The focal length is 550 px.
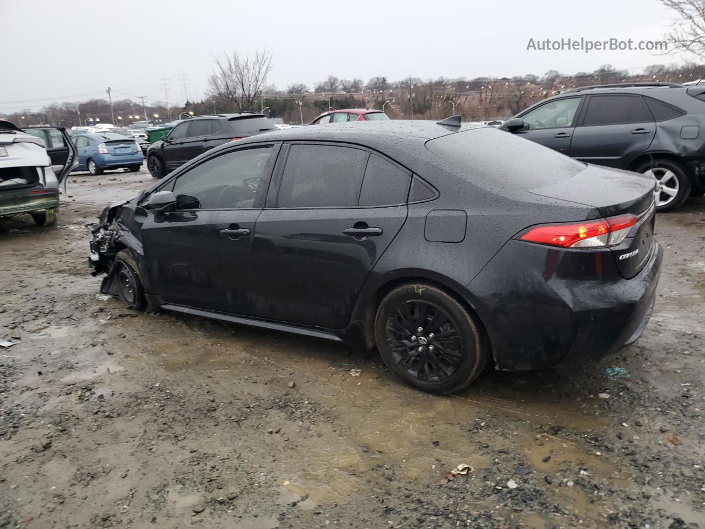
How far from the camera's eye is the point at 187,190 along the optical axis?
4484mm

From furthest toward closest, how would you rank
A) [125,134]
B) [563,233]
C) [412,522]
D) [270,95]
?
[270,95]
[125,134]
[563,233]
[412,522]

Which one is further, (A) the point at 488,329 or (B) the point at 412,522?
(A) the point at 488,329

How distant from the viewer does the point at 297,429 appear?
3.17 metres

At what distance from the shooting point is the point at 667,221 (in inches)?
289

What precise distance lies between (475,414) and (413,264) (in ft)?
3.10

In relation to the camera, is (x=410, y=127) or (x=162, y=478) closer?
(x=162, y=478)

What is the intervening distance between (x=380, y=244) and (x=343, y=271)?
32 cm

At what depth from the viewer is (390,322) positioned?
340 centimetres

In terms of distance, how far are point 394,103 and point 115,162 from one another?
31.7 meters

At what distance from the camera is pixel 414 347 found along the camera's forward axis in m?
3.36

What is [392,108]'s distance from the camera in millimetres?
43875

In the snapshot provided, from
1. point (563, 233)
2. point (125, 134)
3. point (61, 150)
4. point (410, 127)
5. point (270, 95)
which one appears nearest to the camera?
point (563, 233)

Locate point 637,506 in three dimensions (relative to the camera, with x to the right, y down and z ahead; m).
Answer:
(1.24, 1.05, 2.40)

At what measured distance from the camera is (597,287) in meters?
2.87

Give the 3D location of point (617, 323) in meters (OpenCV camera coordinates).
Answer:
(1.39, 0.31, 2.90)

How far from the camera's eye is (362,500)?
8.44ft

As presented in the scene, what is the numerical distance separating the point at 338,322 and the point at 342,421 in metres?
0.67

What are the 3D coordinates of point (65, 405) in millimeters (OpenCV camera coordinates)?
(-1863, 913, 3572)

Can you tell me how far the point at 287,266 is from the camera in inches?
147

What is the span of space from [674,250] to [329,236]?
14.9ft

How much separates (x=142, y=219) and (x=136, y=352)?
1.15 m

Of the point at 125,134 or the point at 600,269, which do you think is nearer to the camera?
the point at 600,269
